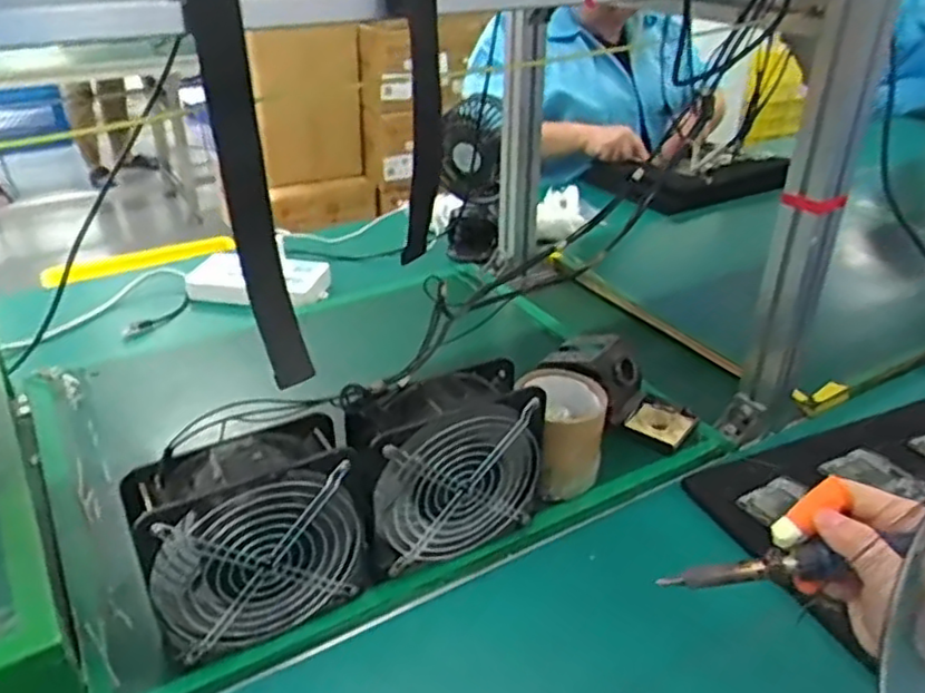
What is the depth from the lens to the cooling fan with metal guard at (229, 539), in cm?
54.8
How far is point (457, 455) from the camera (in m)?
0.583
